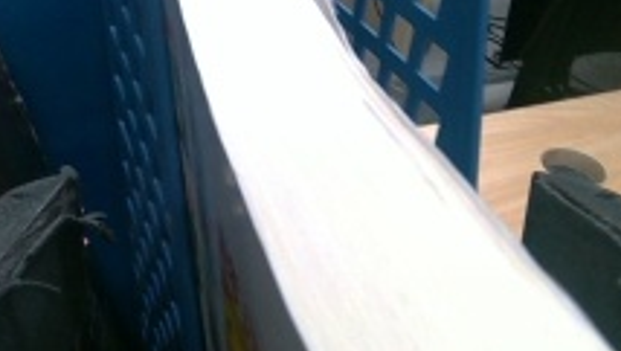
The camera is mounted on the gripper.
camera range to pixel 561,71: 66.1 inches
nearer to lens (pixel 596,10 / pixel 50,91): pixel 50,91
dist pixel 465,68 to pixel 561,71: 64.4 inches
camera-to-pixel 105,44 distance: 8.4 inches
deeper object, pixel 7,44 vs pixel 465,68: pixel 7,44
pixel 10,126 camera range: 7.6 inches
